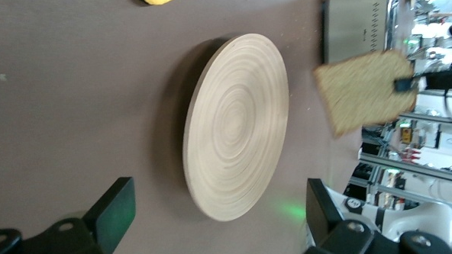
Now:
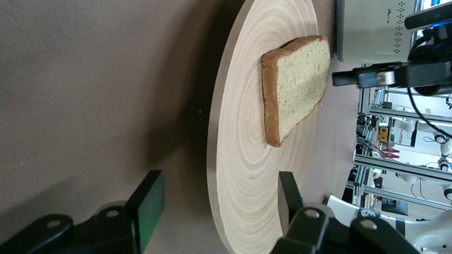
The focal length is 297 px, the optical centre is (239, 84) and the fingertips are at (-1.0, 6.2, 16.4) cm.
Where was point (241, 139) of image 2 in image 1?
[216, 142]
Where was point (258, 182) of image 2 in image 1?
[233, 171]
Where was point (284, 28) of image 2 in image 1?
[251, 64]
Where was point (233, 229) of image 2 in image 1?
[210, 202]
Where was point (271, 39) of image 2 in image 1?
[240, 73]
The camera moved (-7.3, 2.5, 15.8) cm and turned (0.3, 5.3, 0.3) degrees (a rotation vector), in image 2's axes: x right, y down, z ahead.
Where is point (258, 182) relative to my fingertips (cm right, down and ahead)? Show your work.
Same point in image 1: (233, 171)
Lens distortion: small
Corrected for the turn = (233, 171) rotated by (-0.3, -5.3, -0.3) degrees = (206, 173)
Parallax in x = 206 - 258 = -52 px
Pixels from centre = 206 - 239 = -33 px
Depth = (focal length * move right - pixels from centre * move ahead) / parallax = (297 * (-7.3) - (-33) * 15.8) / (-52) = (-2168.1 - (-521.4)) / (-52) = -1646.7 / (-52) = 31.7 cm
Right of the camera ~ 2.1 cm
Down from the camera ~ 10.6 cm
Offset = (right, down, depth) - fingertips = (2.1, 10.6, 31.7) - (-1.0, 6.2, 16.4) = (3.1, 4.4, 15.3) cm
Is that point where the fingertips would close? no
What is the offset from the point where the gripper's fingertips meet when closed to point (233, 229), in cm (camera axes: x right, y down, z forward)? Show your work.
Same point in image 1: (210, 202)
Lens distortion: small
Corrected for the turn = (210, 202) rotated by (-0.3, -5.3, -0.3) degrees = (182, 206)
Parallax in x = 182 - 233 = -51 px
Pixels from centre = 182 - 239 = -57 px
Depth = (focal length * move right - pixels from centre * move ahead) / parallax = (297 * (-7.3) - (-57) * 15.8) / (-51) = (-2168.1 - (-900.6)) / (-51) = -1267.5 / (-51) = 24.9 cm
Right of the camera = (x - centre x) * depth / focal length = (233 - 239) * 24.9 / 297 = -0.5 cm
Down from the camera = (y - centre y) * depth / focal length = (229 - 84) * 24.9 / 297 = 12.2 cm
Offset = (right, down, depth) - fingertips = (-0.5, 12.2, 24.9) - (-1.0, 6.2, 16.4) = (0.5, 6.0, 8.5) cm
Is that point where the fingertips would close? no
